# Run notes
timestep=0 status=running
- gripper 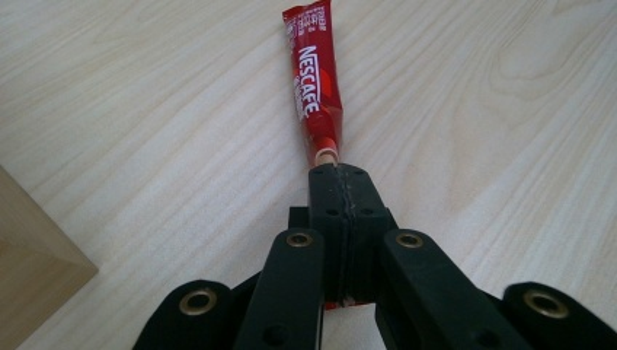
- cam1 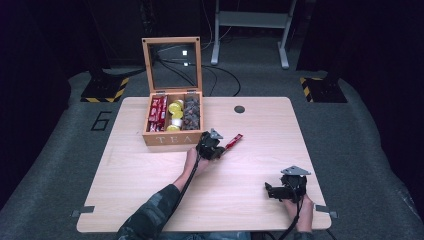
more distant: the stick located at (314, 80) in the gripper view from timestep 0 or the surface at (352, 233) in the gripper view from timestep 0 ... The stick located at (314, 80) in the gripper view from timestep 0.
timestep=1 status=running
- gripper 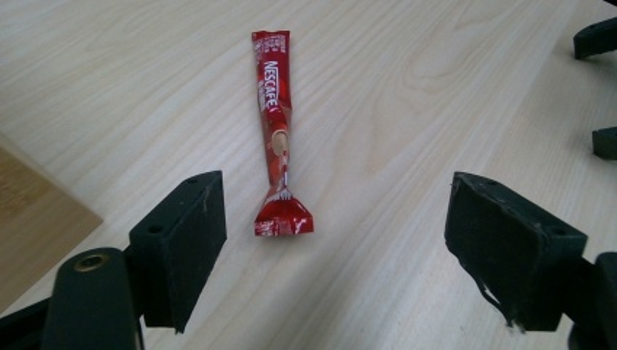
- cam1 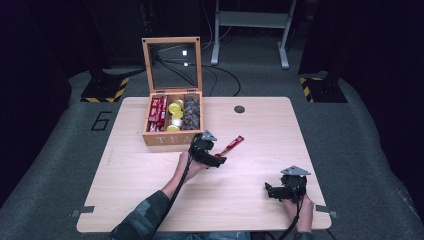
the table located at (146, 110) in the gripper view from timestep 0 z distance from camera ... 5.8 inches.
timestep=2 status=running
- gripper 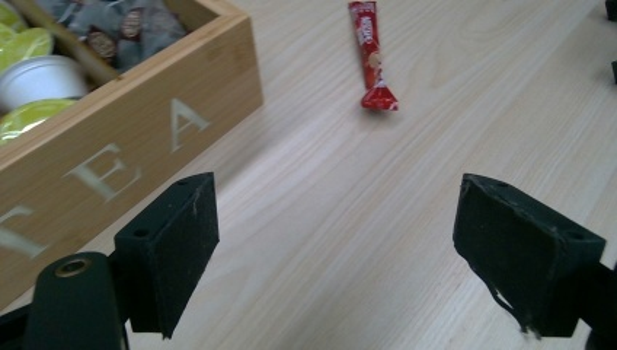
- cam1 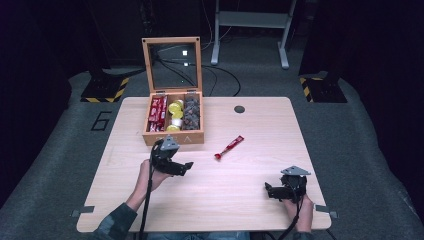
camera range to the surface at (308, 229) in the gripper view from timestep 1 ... 5.7 inches.
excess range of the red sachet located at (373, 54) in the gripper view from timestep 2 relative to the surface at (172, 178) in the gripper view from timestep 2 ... 1.5 inches.
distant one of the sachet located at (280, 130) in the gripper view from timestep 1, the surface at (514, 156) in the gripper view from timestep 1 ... The surface at (514, 156) in the gripper view from timestep 1.
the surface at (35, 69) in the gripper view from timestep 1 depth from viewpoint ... 7.5 inches.
